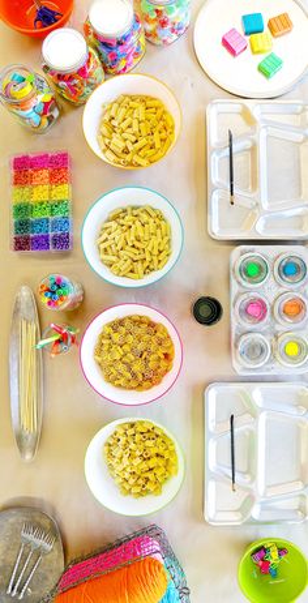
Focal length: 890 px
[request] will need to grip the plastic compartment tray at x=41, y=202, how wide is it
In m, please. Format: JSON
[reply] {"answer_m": 0.13}
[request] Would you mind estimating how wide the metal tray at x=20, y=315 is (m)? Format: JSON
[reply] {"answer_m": 0.07}
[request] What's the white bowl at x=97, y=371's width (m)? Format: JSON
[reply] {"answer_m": 0.22}
